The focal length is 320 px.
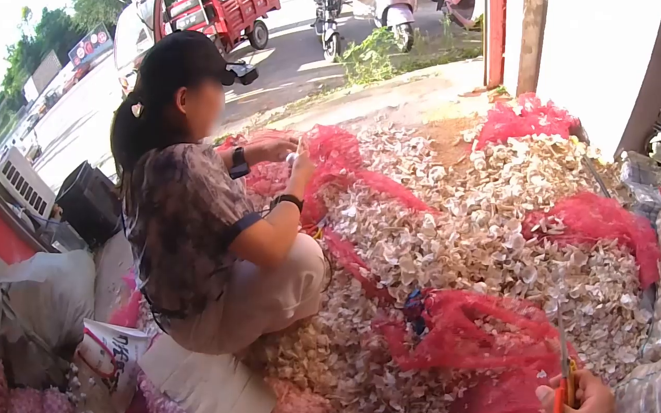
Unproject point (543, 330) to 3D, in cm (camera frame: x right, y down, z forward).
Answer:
(53.6, 32.2, 64.9)

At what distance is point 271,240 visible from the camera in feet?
2.226

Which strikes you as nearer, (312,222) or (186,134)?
(186,134)

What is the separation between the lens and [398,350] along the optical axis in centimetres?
71.7

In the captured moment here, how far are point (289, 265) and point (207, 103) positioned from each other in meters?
0.386

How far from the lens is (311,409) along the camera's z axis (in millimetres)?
708

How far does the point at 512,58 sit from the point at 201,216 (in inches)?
58.45

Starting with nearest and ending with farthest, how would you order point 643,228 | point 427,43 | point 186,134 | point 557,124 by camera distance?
1. point 186,134
2. point 643,228
3. point 557,124
4. point 427,43

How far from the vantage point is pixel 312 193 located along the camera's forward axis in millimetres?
1193

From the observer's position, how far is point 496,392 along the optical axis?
555 millimetres

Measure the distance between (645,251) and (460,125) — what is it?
95.6 centimetres

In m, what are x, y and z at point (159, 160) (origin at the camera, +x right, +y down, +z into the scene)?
(-0.324, -0.089, 0.535)

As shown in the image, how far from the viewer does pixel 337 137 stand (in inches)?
57.28

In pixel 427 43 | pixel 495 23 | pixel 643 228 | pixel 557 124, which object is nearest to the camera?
pixel 643 228

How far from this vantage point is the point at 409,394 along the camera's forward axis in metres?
0.663

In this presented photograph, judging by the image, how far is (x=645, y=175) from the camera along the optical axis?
843mm

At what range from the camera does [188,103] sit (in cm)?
58.0

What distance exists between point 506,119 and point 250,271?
118.7 cm

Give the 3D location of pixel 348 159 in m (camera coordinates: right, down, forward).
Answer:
(0.072, -0.200, 1.357)

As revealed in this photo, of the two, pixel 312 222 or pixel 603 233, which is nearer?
pixel 603 233

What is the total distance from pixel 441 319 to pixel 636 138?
1.109 metres

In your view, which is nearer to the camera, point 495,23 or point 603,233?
point 603,233

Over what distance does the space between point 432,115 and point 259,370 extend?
1290 millimetres
